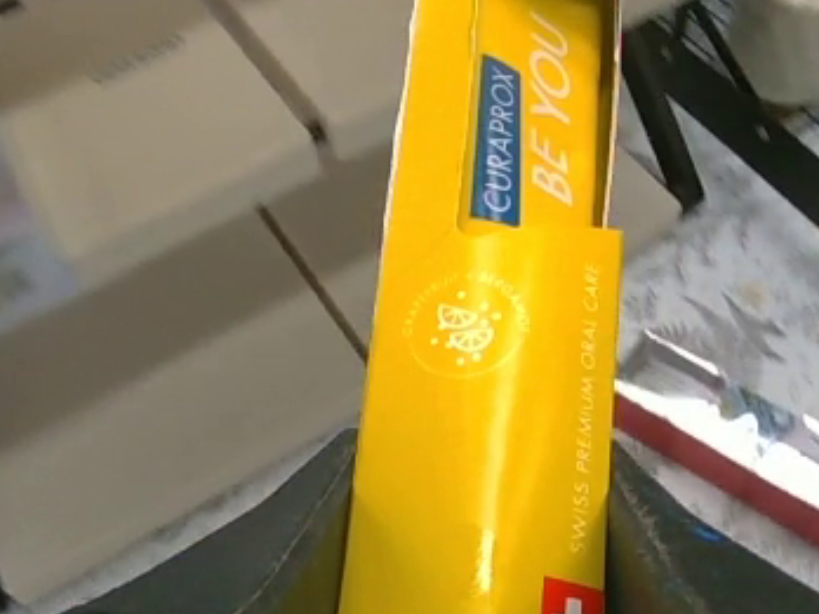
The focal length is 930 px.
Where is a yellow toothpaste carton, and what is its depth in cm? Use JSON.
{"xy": [483, 469], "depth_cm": 11.8}
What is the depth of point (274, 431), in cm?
53.3
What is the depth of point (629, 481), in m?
0.118
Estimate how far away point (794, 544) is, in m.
0.520
